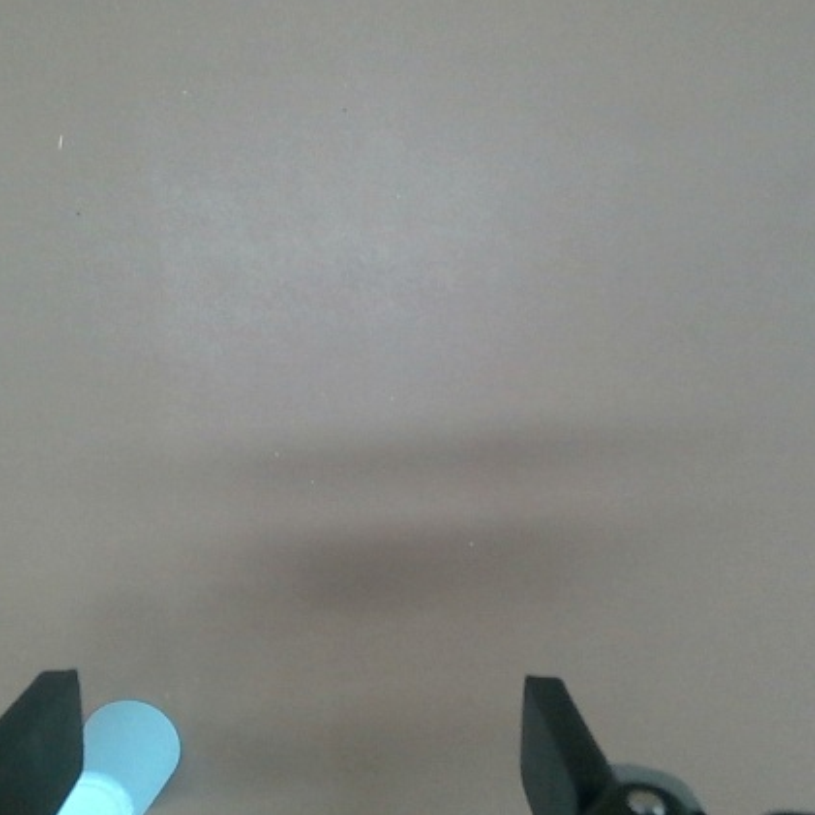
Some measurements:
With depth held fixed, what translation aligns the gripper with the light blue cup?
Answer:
Slide 14.4 centimetres to the left and 21.1 centimetres down.
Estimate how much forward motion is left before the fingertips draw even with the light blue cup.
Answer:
About 33.5 centimetres, forward only.
